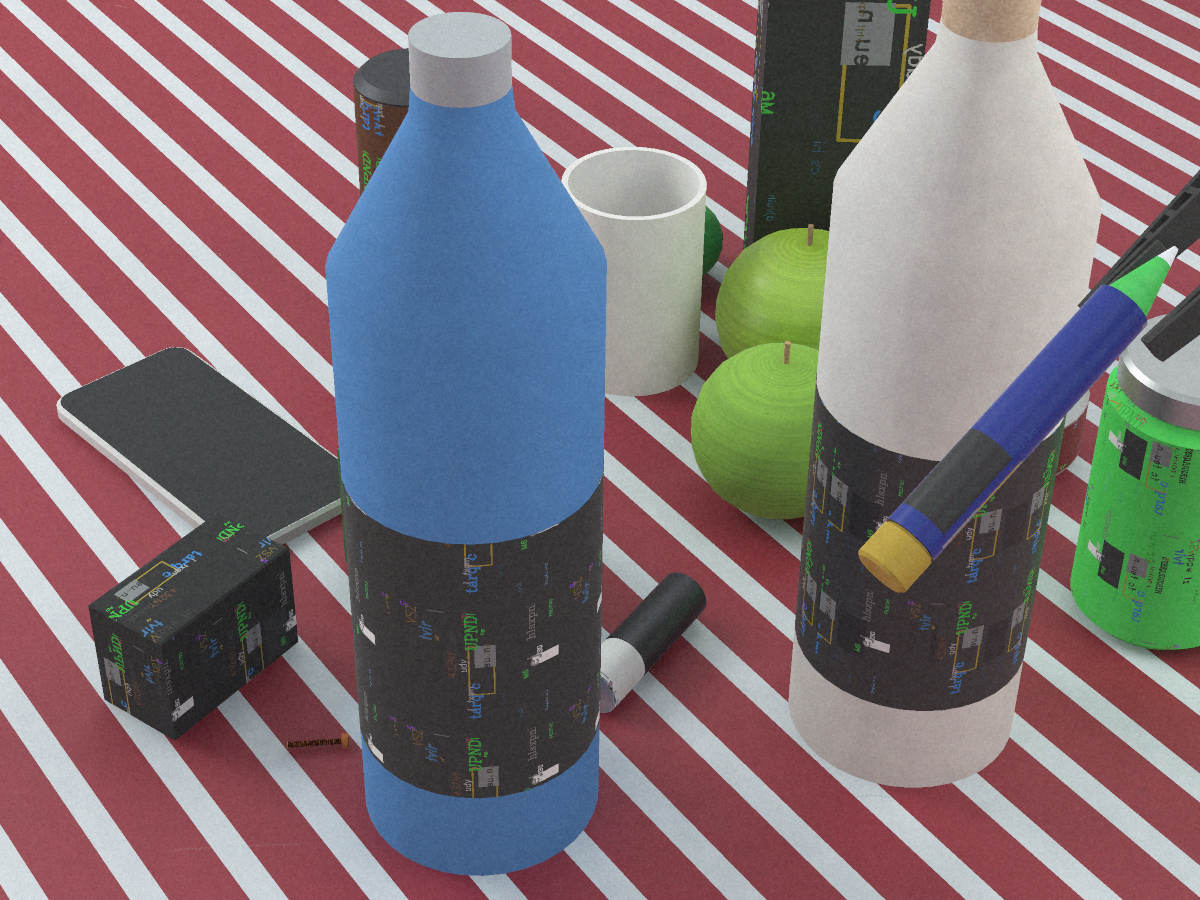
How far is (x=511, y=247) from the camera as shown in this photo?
2.111 feet

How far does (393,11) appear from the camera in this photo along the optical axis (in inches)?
53.06

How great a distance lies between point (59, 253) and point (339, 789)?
41.8 centimetres

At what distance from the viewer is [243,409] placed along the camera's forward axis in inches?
39.25

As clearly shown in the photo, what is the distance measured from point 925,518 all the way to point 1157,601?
0.311 meters

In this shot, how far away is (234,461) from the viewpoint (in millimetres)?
966

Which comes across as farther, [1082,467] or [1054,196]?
[1082,467]

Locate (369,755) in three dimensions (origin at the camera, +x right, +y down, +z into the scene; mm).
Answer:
(-83, 110, 781)

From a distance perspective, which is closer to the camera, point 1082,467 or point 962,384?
point 962,384

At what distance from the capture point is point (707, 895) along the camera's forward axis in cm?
77.8

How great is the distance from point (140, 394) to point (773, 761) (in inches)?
14.15

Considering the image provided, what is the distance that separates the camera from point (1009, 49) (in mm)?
669

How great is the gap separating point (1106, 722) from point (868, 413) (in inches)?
7.91

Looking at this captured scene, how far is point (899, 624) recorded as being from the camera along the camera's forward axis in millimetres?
775

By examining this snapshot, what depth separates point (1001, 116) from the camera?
67.5 centimetres

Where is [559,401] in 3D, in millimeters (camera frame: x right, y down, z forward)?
(-13, -15, 671)

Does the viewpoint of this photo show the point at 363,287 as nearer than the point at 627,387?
Yes
